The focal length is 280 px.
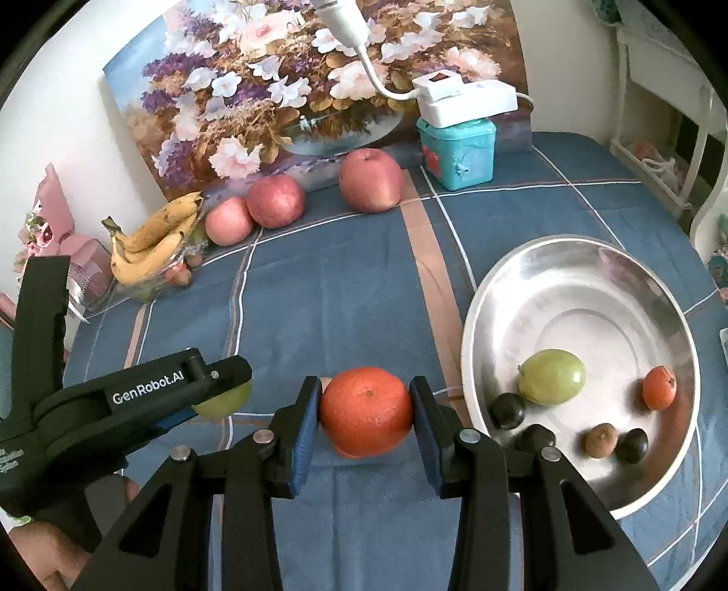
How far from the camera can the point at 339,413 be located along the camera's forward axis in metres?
0.10

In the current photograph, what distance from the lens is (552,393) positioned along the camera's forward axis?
0.15 meters

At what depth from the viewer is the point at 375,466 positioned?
17.9 cm

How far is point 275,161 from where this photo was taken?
34.5 centimetres

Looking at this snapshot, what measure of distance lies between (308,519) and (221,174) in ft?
1.46

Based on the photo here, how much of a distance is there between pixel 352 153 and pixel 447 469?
0.32 m

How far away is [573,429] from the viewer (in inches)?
5.90

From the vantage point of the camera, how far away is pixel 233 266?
13.22 inches

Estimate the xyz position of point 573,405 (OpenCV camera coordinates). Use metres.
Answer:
(0.160, 0.071, 0.159)

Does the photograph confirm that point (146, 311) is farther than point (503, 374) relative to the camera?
Yes

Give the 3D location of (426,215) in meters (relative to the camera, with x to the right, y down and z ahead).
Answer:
(0.070, -0.107, 0.291)

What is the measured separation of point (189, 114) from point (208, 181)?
0.12m

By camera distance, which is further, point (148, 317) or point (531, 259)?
point (148, 317)

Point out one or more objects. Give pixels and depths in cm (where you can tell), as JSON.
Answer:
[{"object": "flower painting", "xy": [291, 77], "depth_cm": 25.5}, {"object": "mango", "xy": [225, 401], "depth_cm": 16.3}, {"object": "steel bowl", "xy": [578, 268], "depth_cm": 20.2}, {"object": "green fruit", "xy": [552, 376], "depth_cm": 14.7}, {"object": "small orange fruit", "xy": [659, 388]}, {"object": "teal box", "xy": [457, 150], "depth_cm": 26.0}]

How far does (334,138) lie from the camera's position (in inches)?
12.88

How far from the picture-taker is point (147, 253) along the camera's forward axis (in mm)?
339

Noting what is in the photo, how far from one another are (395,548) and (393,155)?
0.44 m

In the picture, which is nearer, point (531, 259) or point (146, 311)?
point (531, 259)
